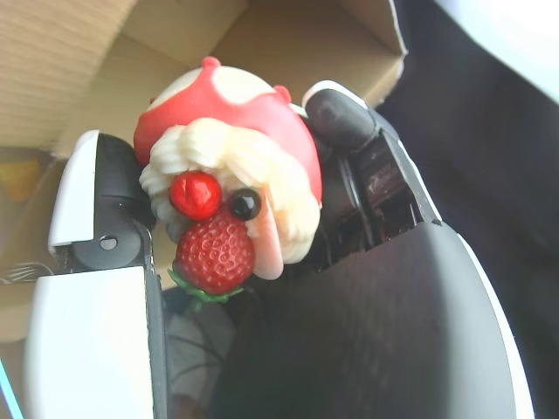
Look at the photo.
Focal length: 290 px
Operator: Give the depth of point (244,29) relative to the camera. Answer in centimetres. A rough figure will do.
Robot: It's 27 centimeters away.
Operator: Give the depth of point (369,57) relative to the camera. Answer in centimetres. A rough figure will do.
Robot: It's 23 centimeters away.
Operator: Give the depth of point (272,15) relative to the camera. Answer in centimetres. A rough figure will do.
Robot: It's 26 centimeters away.
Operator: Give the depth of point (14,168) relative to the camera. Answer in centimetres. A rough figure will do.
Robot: It's 26 centimeters away.
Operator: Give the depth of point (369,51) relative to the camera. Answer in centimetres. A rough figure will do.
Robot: It's 23 centimeters away.
